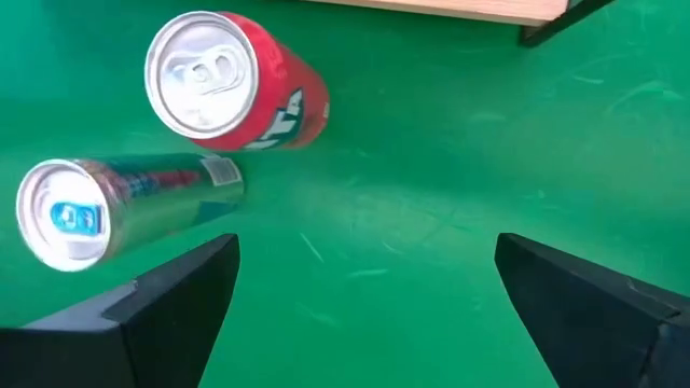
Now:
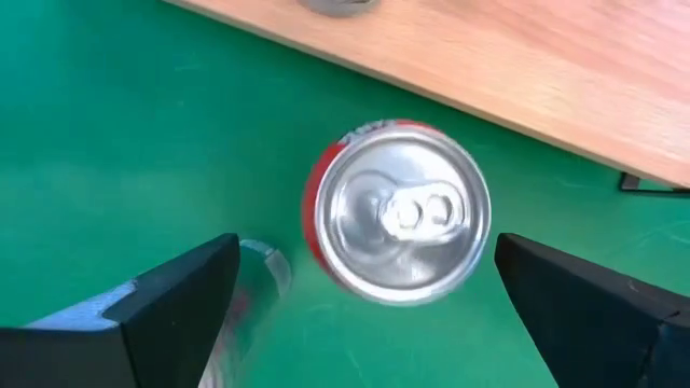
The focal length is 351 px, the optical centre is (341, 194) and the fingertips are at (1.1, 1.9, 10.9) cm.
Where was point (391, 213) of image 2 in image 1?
[189, 76]
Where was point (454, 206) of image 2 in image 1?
[230, 60]
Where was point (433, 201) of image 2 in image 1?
[220, 61]
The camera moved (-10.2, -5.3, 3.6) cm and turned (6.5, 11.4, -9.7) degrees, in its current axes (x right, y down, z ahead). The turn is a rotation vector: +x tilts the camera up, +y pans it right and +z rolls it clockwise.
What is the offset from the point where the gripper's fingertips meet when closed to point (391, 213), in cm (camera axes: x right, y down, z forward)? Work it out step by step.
Match in image 1: (189, 76)
Lens distortion: small
Without the rotation = (189, 76) rotated by (-6.5, -11.4, 9.7) degrees = (127, 77)
Parallax in x = 127 - 391 = -264 px
Pixels from centre = 127 - 341 = -214 px
Depth = (focal length × move right - pixels from centre × move ahead) / parallax = (351 × (-10.2) - (-214) × 3.6) / (-264) = (-3580.2 - (-770.4)) / (-264) = -2809.8 / (-264) = 10.6 cm
Right of the camera = (x - centre x) × depth / focal length = (391 - 341) × 10.6 / 351 = 1.5 cm
Down from the camera = (y - centre y) × depth / focal length = (213 - 194) × 10.6 / 351 = 0.6 cm
Offset = (right, down, depth) - fingertips = (1.5, 0.6, 10.6) - (1.1, 1.9, 10.9) = (0.4, -1.3, -0.3) cm
Would closing now pinch that exact spot? maybe
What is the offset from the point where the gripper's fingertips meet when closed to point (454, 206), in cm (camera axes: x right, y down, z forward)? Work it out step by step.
Match in image 1: (230, 60)
Lens distortion: small
Without the rotation = (230, 60) rotated by (-6.5, -11.4, 9.7) degrees = (176, 72)
Parallax in x = 176 - 454 = -278 px
Pixels from centre = 176 - 341 = -165 px
Depth = (focal length × move right - pixels from centre × move ahead) / parallax = (351 × (-10.2) - (-165) × 3.6) / (-278) = (-3580.2 - (-594)) / (-278) = -2986.2 / (-278) = 10.7 cm
Right of the camera = (x - centre x) × depth / focal length = (454 - 341) × 10.7 / 351 = 3.4 cm
Down from the camera = (y - centre y) × depth / focal length = (206 - 194) × 10.7 / 351 = 0.4 cm
Offset = (right, down, depth) - fingertips = (3.4, 0.4, 10.7) - (1.1, 1.9, 10.9) = (2.3, -1.5, -0.2) cm
Would closing now pinch that exact spot? maybe
